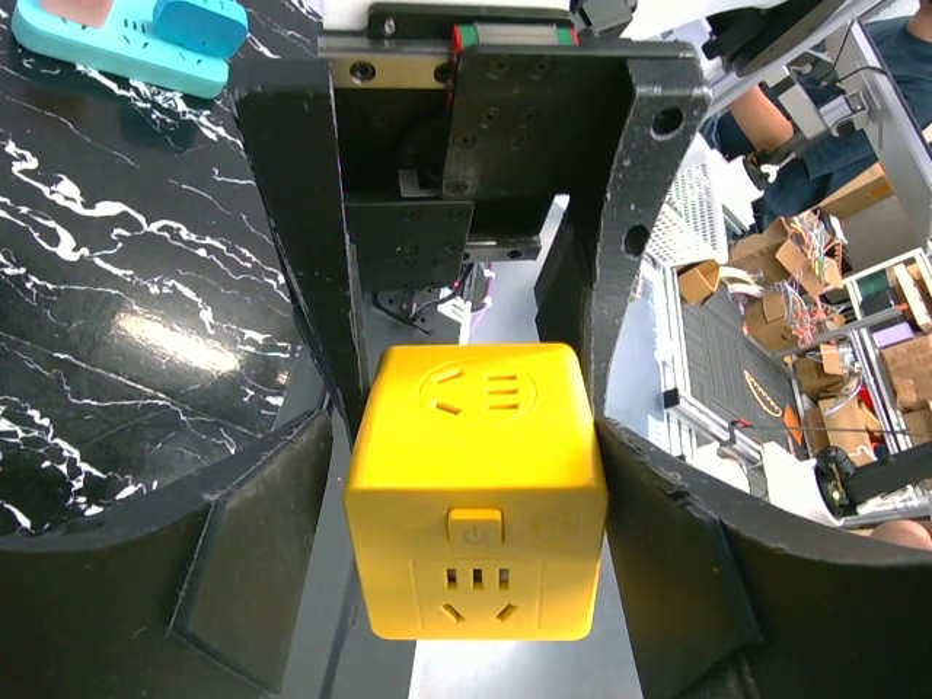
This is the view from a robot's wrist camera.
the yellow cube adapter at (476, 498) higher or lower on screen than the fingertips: lower
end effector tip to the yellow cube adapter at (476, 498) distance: 3.0 centimeters
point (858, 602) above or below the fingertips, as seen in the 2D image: below
